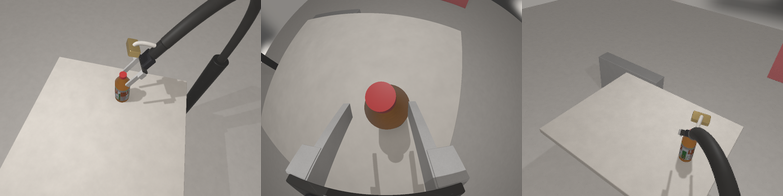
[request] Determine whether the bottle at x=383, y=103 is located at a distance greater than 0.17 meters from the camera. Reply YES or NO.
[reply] NO
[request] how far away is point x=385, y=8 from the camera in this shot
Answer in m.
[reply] 1.505 meters
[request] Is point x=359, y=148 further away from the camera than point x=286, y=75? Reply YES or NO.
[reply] NO
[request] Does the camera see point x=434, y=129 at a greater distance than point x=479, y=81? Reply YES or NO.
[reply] NO
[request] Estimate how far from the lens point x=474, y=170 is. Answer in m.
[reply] 0.826 meters
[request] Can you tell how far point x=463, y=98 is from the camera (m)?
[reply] 1.043 meters
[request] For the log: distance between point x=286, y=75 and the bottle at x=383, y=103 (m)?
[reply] 0.534 meters
